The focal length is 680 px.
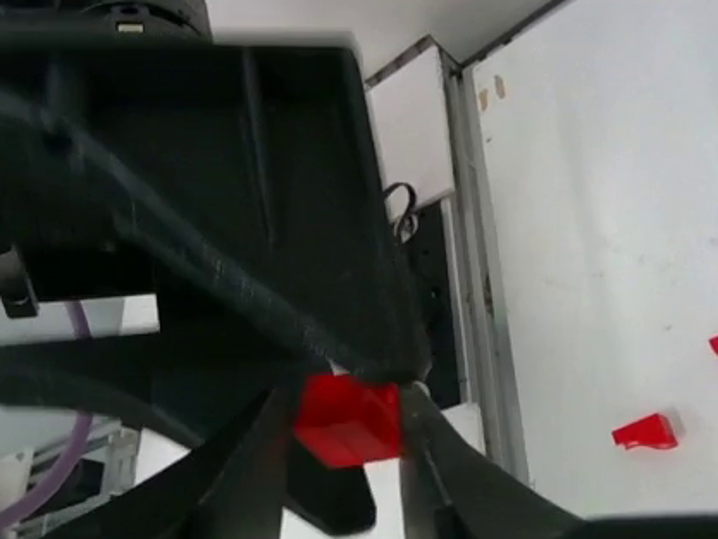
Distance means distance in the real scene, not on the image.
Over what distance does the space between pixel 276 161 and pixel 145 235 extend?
3.1cm

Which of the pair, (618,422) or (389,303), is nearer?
(389,303)

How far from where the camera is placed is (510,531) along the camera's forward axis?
0.069 metres

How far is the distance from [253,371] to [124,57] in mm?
84

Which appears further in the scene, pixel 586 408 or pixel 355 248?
pixel 586 408

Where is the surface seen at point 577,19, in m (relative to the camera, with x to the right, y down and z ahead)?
(0.191, -0.217, 0.602)

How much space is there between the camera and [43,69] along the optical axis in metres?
0.141

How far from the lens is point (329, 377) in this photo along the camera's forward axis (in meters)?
0.143

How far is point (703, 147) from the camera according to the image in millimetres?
469

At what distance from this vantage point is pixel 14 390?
0.198m

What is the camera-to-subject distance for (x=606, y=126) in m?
0.535

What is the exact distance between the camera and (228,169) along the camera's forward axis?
14.2cm

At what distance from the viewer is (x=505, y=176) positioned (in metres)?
0.592

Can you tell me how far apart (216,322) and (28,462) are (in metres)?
0.973

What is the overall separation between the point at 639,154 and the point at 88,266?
42.8 centimetres

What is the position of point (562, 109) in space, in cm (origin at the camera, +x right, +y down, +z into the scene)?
(17.0, -13.3, 57.5)

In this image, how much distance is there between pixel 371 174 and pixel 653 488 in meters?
0.349

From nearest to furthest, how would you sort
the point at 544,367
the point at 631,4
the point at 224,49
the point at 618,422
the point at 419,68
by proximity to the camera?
the point at 224,49 < the point at 618,422 < the point at 544,367 < the point at 631,4 < the point at 419,68

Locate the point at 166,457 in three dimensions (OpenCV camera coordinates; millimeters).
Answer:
(-232, 226, 807)

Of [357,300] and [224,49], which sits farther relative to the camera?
[224,49]

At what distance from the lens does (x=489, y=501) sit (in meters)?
0.081

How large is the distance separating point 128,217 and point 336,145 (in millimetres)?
47

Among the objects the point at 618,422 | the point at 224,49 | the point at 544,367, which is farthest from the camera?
the point at 544,367
